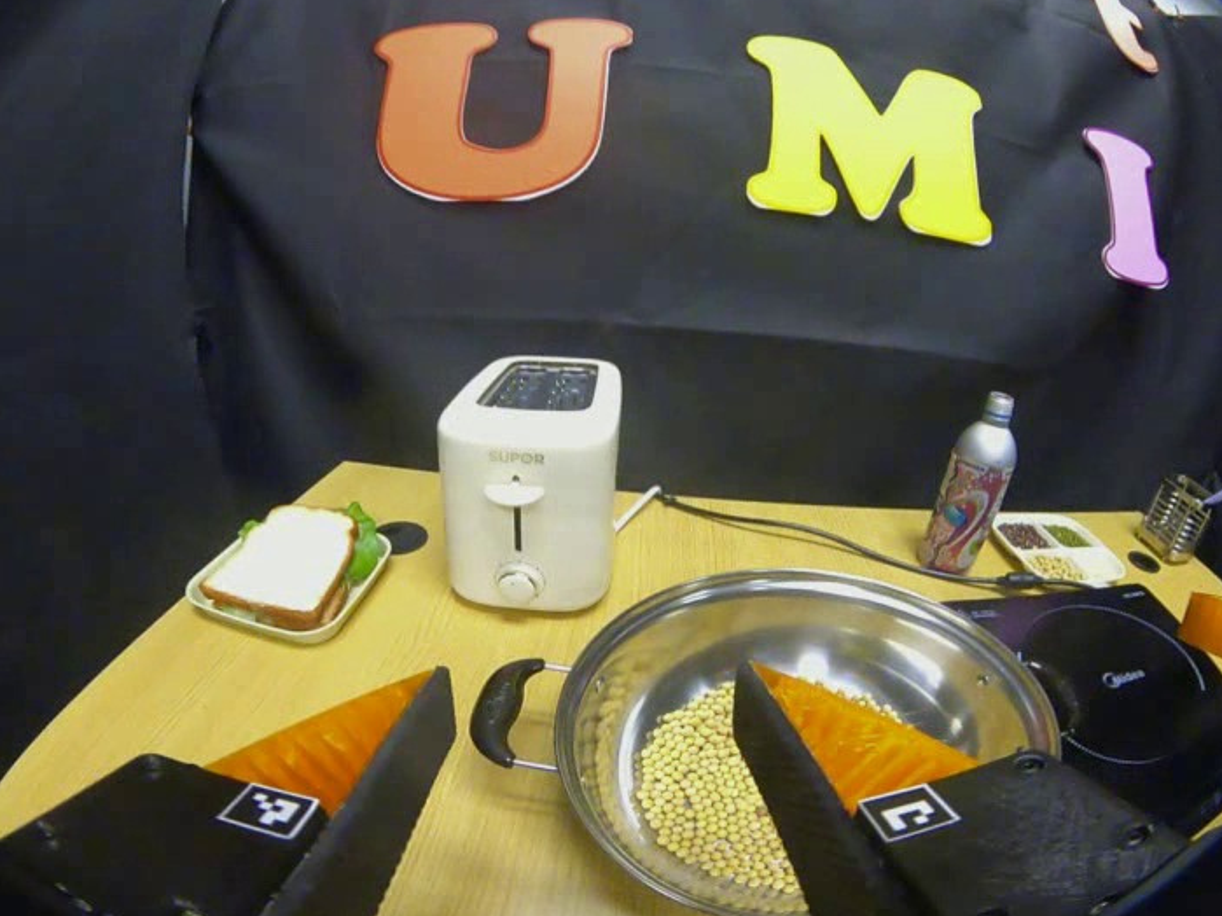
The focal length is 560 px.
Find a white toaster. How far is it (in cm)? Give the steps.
Position in the image: (532, 418)
Edge pixels: (441, 477), (614, 488)
Span in pixels = √((614 - 441)² + (488 - 477)²) = 173 px
Real span ≈ 11.0 cm
Depth = focal length × real span / span in pixels = 560 × 11.0 / 173 = 35.6 cm
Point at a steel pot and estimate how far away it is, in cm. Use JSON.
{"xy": [834, 628], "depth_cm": 31.6}
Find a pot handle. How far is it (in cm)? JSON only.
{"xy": [500, 693], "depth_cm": 23.2}
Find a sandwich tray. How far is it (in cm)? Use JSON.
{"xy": [229, 614], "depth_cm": 31.9}
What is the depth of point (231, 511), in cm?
65.1
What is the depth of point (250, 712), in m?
0.26
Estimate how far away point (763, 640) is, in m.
0.32
